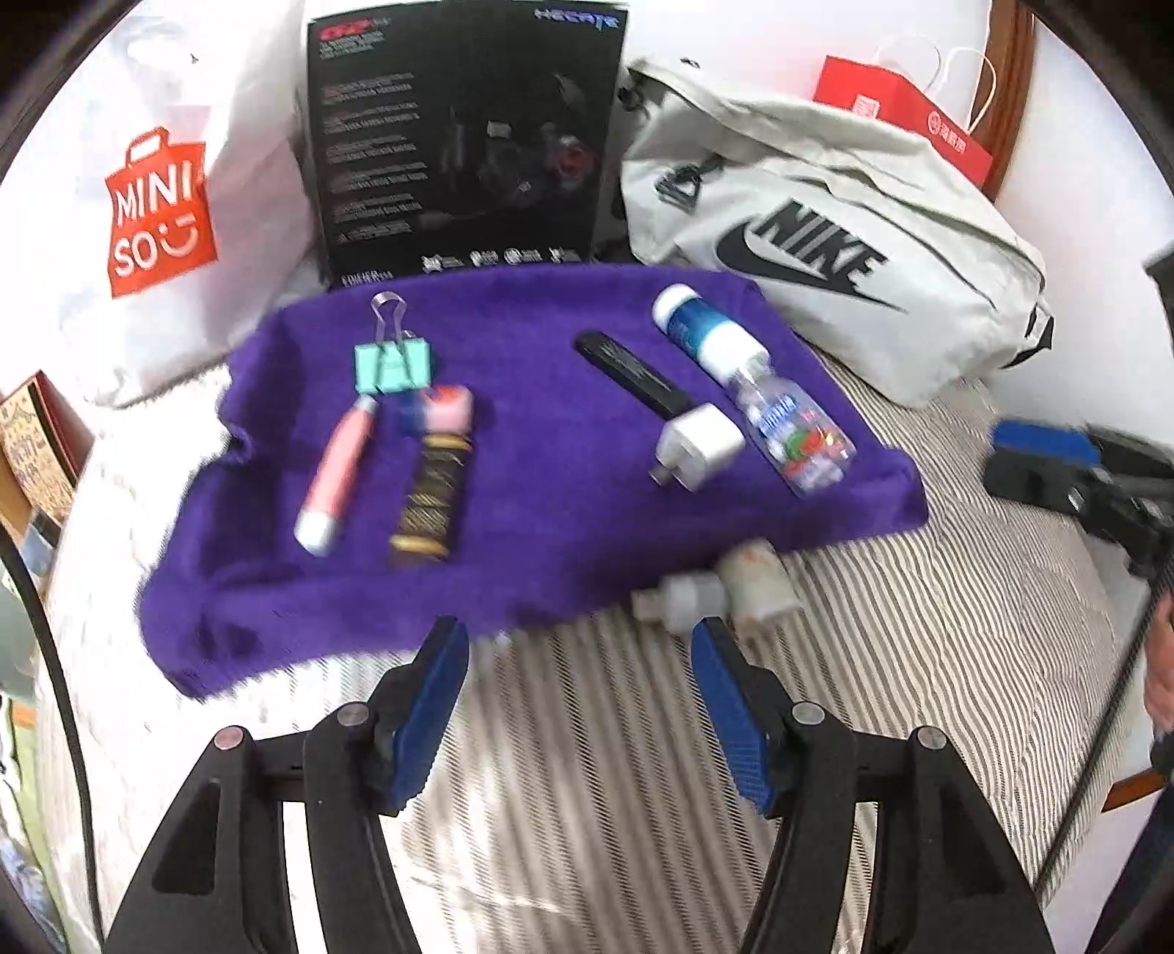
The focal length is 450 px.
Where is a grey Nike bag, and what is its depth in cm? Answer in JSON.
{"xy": [830, 250], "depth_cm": 23.9}
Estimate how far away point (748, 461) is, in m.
0.228
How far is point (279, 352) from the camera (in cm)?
21.0
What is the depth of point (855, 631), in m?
0.183
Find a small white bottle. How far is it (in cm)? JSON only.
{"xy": [716, 591], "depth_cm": 16.4}
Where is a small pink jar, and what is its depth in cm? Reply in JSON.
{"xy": [441, 408], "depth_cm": 19.6}
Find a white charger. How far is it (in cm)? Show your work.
Location: (701, 445)
Edge pixels: (670, 420), (713, 475)
Size in the image = √((713 − 670)² + (475 − 420)²) = 70 px
Real size ≈ 3.2 cm
Depth = focal length × real size ÷ size in the image = 450 × 3.2 ÷ 70 = 20.6 cm
